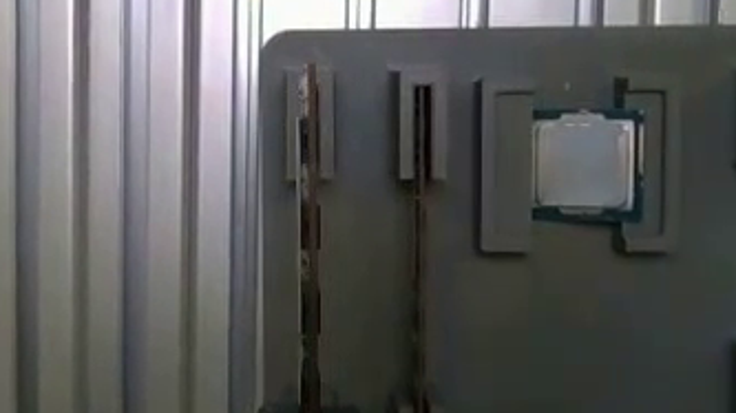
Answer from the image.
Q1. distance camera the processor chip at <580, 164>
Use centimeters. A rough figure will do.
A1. 29 centimeters

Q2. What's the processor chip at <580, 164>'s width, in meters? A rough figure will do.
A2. 0.03 meters

